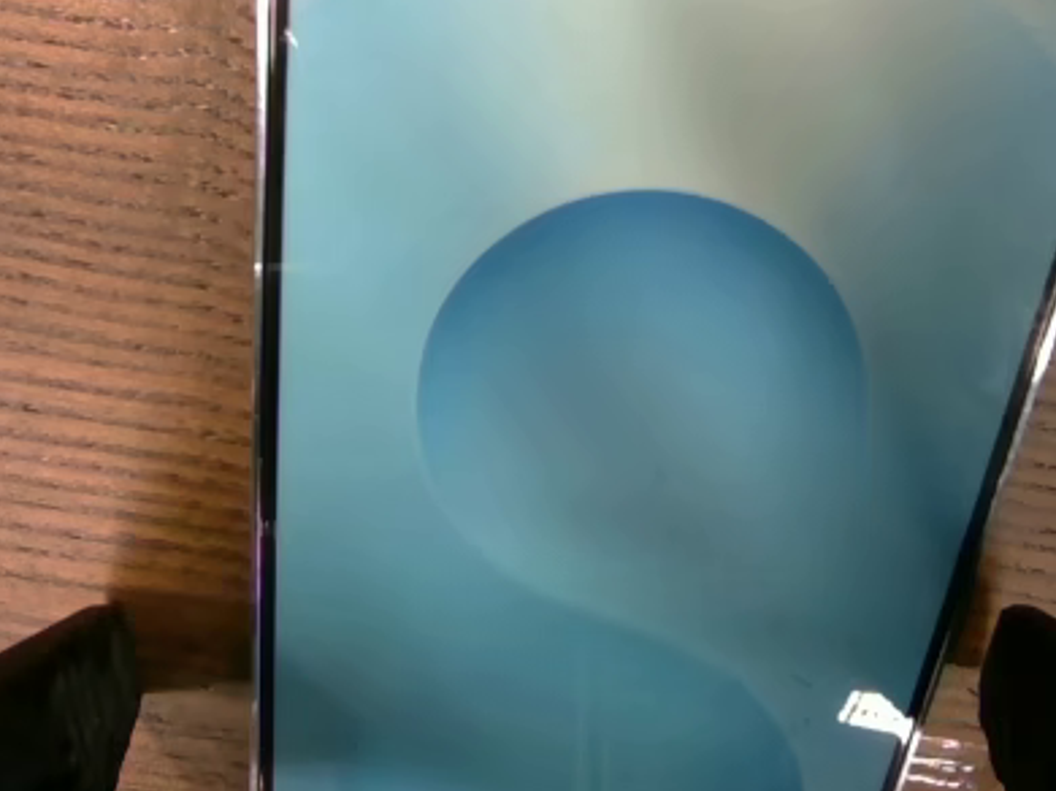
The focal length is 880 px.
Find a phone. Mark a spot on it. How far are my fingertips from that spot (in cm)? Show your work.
Where the fingertips would meet: pixel (560, 652), depth ≈ 9.5 cm
Phone: pixel (697, 96), depth ≈ 7.5 cm
Ahead = object depth - fingertip depth = 7.5 - 9.5 = -2.0 cm
Right of the fingertips ≈ 1.2 cm
Down from the fingertips ≈ -5.5 cm
Distance = √(ahead² + right² + down²) = √((-2.0)² + 1.2² + (-5.5)²) = 6.0 cm
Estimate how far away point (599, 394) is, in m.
0.083
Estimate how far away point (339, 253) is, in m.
0.080
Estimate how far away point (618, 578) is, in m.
0.090
